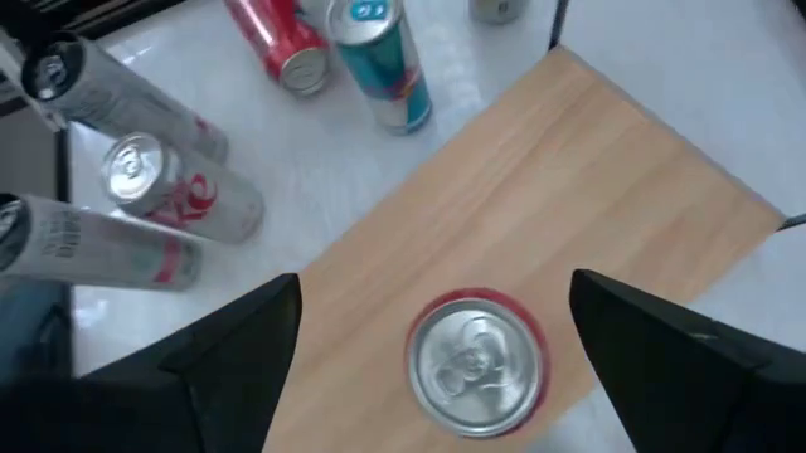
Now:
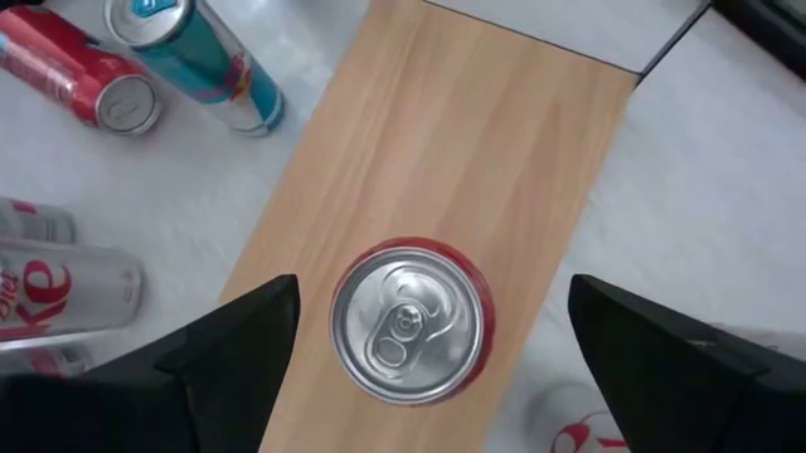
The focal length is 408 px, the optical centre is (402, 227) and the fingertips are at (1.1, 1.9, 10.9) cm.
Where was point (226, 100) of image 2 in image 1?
[386, 99]
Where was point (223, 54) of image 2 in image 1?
[401, 63]
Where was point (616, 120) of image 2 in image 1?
[742, 253]
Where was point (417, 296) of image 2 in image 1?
[489, 347]
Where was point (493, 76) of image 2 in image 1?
[630, 167]
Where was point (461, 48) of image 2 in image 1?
[610, 130]
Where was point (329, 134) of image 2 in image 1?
[459, 162]
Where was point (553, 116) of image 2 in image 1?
[673, 227]
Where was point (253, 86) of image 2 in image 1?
[412, 96]
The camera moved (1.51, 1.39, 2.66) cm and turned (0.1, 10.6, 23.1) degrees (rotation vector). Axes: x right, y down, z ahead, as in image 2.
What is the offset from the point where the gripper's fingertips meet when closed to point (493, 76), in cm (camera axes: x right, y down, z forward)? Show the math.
Match in image 1: (630, 167)
Lens distortion: small
Corrected for the turn = (630, 167) rotated by (-0.1, -10.6, -23.1) degrees = (504, 108)
Parallax in y = 108 - 76 = 32 px
Pixels from centre = 108 - 227 = -119 px
Depth = (focal length * move down - pixels from centre * move ahead) / parallax = (408 * 1.39 - (-119) * 2.66) / 32 = (567.12 - (-316.54)) / 32 = 883.66 / 32 = 27.6 cm
Right of the camera = (x - centre x) * depth / focal length = (493 - 402) * 27.6 / 408 = 6.2 cm
Down from the camera = (y - centre y) * depth / focal length = (76 - 227) * 27.6 / 408 = -10.2 cm
Offset = (right, down, depth) - fingertips = (6.2, -10.2, 27.6) - (1.1, 1.9, 10.9) = (5.1, -12.1, 16.7) cm
Between the fingers? no
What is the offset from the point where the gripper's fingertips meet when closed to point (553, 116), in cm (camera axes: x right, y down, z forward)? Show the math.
Match in image 1: (673, 227)
Lens distortion: small
Corrected for the turn = (673, 227) rotated by (-0.1, -10.6, -23.1) degrees = (558, 145)
Parallax in y = 145 - 116 = 29 px
Pixels from centre = 145 - 227 = -82 px
Depth = (focal length * move down - pixels from centre * move ahead) / parallax = (408 * 1.39 - (-82) * 2.66) / 29 = (567.12 - (-218.12)) / 29 = 785.24 / 29 = 27.1 cm
Right of the camera = (x - centre x) * depth / focal length = (553 - 402) * 27.1 / 408 = 10.0 cm
Down from the camera = (y - centre y) * depth / focal length = (116 - 227) * 27.1 / 408 = -7.4 cm
Offset = (right, down, depth) - fingertips = (10.0, -7.4, 27.1) - (1.1, 1.9, 10.9) = (8.9, -9.3, 16.2) cm
Between the fingers? no
